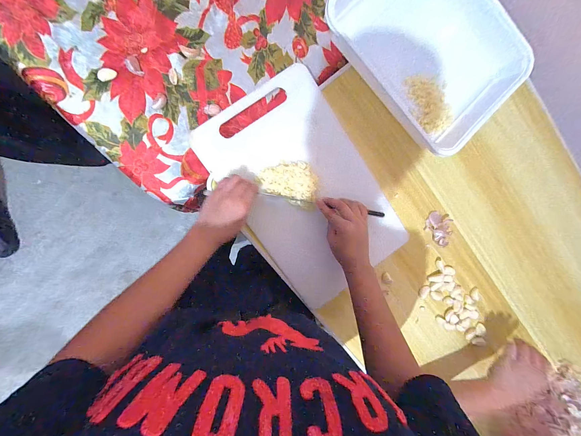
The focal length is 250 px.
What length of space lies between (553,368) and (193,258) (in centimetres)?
78.2

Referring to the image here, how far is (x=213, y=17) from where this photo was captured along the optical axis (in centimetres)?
41.5

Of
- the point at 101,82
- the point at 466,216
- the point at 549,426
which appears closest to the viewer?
the point at 101,82

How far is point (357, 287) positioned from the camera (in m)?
0.367

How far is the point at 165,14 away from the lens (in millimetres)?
402

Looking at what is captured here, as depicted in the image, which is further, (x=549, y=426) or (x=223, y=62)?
(x=549, y=426)

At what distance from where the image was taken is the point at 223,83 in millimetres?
427

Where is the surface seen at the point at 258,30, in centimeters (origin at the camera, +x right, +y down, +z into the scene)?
(-5.7, -32.7, 42.8)

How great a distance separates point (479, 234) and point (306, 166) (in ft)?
1.240

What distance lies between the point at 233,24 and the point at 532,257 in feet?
2.454

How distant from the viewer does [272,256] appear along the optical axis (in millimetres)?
425

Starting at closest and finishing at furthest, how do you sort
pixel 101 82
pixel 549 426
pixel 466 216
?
pixel 101 82 → pixel 466 216 → pixel 549 426

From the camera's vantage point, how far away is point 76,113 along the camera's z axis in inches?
15.08

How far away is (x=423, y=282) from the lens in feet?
1.553

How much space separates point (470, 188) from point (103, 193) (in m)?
0.674

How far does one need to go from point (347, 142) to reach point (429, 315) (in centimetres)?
37.1

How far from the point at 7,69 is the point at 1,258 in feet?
1.009

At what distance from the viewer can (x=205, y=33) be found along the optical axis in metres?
0.417

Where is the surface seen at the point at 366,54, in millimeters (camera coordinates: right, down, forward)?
(127, -272, 408)

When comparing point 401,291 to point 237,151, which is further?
point 401,291

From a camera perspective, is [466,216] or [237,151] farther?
[466,216]

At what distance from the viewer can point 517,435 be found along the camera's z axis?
507 mm

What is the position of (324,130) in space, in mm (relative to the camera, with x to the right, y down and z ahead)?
(59, -151, 422)
